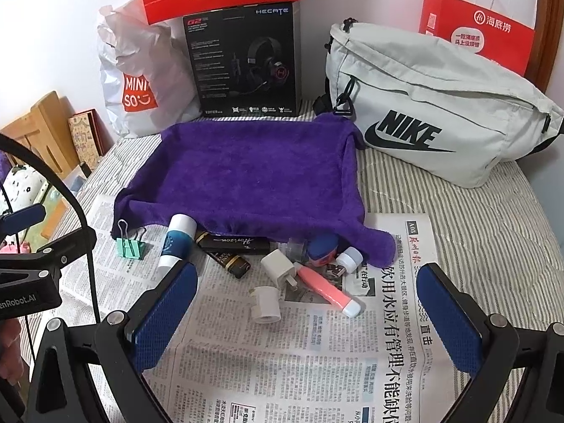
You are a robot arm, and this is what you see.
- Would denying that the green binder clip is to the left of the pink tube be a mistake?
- yes
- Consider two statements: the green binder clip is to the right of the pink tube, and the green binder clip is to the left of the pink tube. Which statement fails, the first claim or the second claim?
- the first claim
